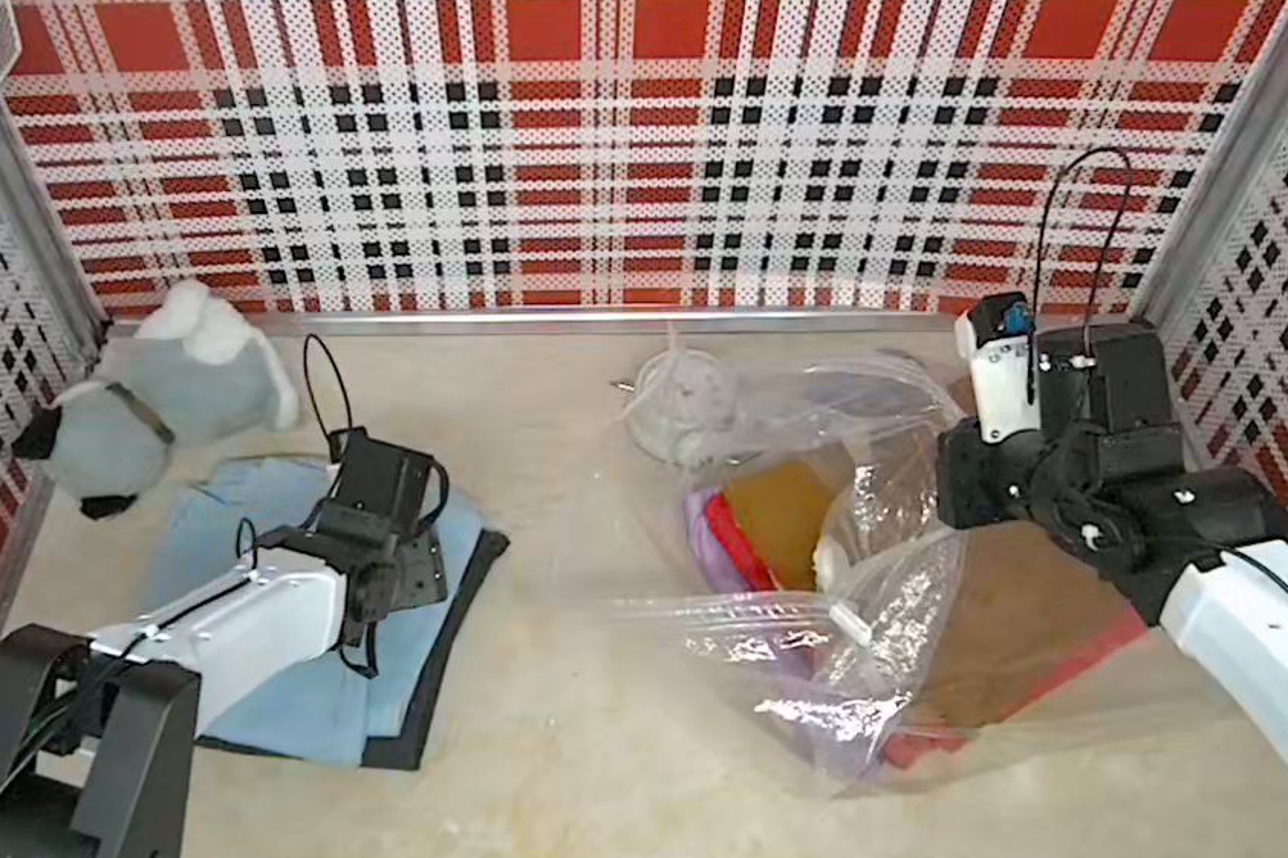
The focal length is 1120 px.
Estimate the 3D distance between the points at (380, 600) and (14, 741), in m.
0.274
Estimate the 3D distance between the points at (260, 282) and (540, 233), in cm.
32.0
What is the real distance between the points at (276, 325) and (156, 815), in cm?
88.1
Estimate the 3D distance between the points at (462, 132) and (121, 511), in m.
0.493
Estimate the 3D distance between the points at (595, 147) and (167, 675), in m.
0.772
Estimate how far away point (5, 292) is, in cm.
112.4
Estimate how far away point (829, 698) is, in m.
0.789
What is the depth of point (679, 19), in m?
1.012
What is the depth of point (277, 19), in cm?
100.3
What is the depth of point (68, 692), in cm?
52.0
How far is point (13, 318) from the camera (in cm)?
113.5
